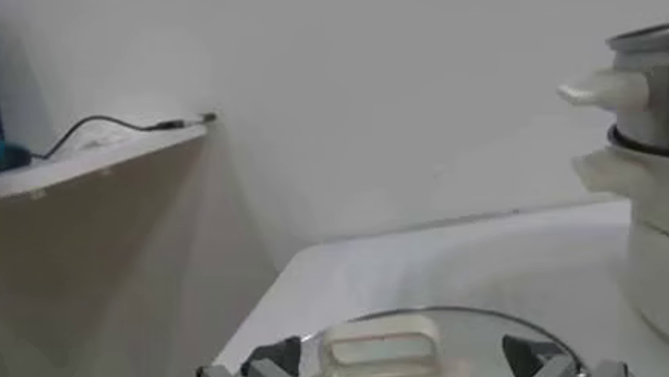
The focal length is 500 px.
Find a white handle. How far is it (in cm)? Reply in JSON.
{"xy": [611, 89], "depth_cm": 32.6}
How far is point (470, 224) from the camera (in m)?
0.712
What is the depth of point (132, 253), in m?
0.818
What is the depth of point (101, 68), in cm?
73.3
